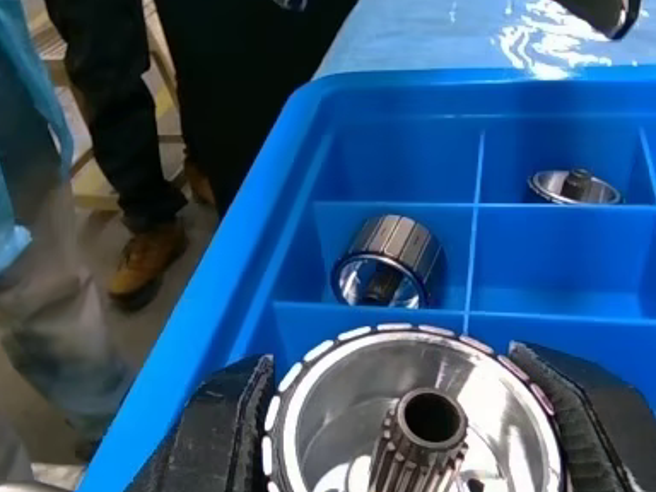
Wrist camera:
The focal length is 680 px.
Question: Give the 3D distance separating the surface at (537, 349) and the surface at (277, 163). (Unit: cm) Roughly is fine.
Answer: Approximately 14 cm

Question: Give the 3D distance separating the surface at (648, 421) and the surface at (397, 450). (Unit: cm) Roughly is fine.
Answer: Approximately 3 cm

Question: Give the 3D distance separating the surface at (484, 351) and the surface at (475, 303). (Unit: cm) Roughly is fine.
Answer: Approximately 13 cm

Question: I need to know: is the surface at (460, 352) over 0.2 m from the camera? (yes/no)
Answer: No

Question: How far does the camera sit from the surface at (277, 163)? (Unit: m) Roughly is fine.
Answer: Approximately 0.22 m

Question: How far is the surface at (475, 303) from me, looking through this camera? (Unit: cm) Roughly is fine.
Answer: Approximately 21 cm

